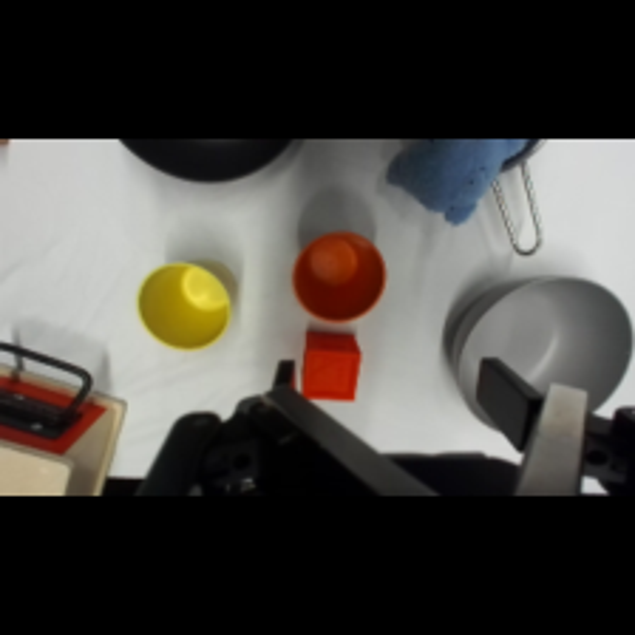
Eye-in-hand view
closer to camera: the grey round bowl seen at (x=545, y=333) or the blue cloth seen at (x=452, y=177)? blue cloth
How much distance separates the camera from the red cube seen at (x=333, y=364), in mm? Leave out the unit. 352
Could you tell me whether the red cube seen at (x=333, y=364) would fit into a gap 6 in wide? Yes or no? Yes
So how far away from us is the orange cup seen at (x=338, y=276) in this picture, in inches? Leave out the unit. 14.5
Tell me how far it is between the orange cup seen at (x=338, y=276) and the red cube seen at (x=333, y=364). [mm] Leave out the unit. 94
